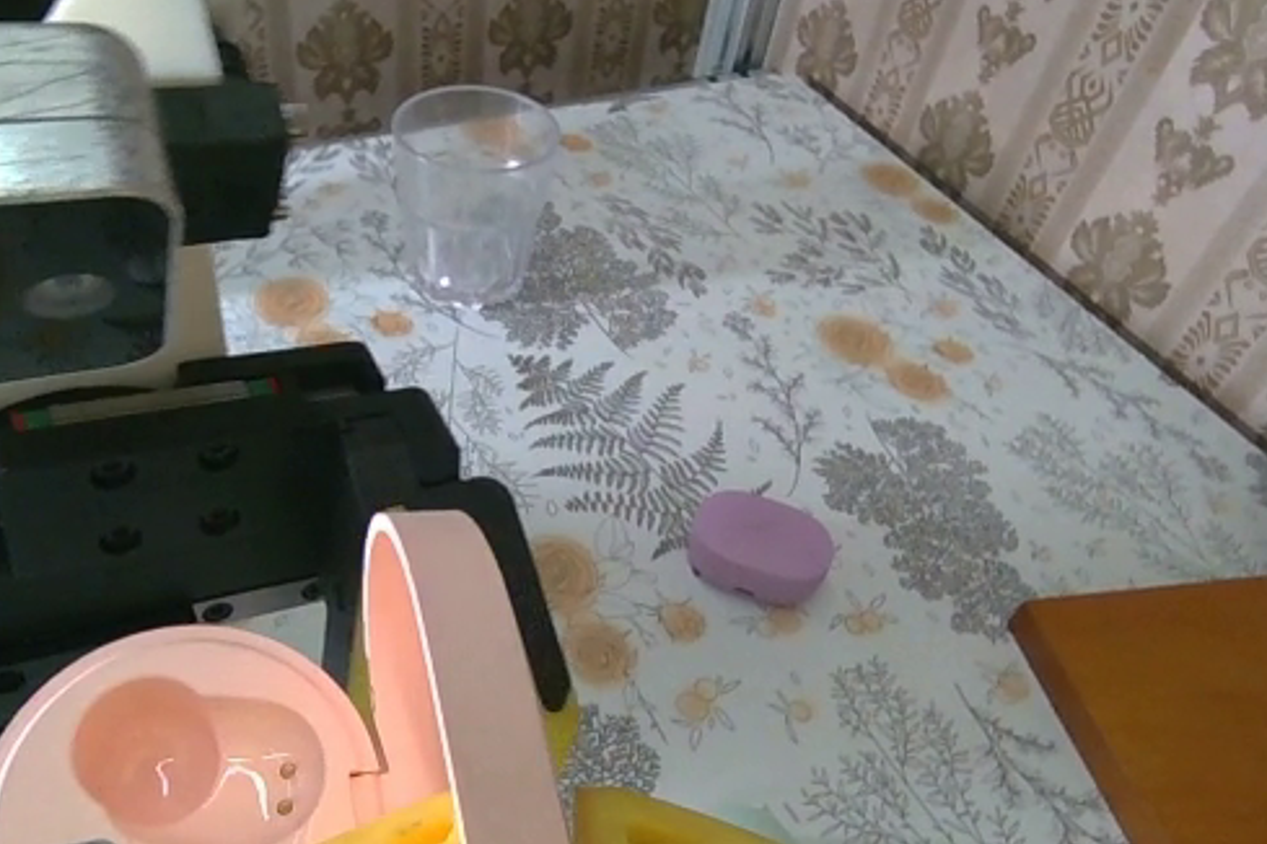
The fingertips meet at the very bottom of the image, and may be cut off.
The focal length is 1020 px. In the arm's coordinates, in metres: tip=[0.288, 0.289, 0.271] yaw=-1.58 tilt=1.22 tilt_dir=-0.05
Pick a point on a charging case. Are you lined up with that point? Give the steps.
Charging case: at (180, 832)
Where the gripper would land if lowered vertically: (536, 840)
Offset right in the image ≈ -0.035 m
Offset up in the image ≈ 0.005 m
Image right, in the arm's axes = (cos(yaw), sin(yaw)) = (cos(-1.58), sin(-1.58)) = (-0.009, -1.000)
Image up, in the arm's axes = (-sin(yaw), cos(yaw)) = (1.000, -0.009)
Move = offset right × image right + offset up × image up = -0.035 × (-0.009, -1.000) + 0.005 × (1.000, -0.009) = (0.005, 0.035) m
Target = tip + move = (0.288, 0.289) + (0.005, 0.035) = (0.293, 0.324) m
Length of the move = √(0.005² + 0.035²) = 0.035 m
Lined up (within 0.02 m)? 0.035 ≥ 0.02, so no
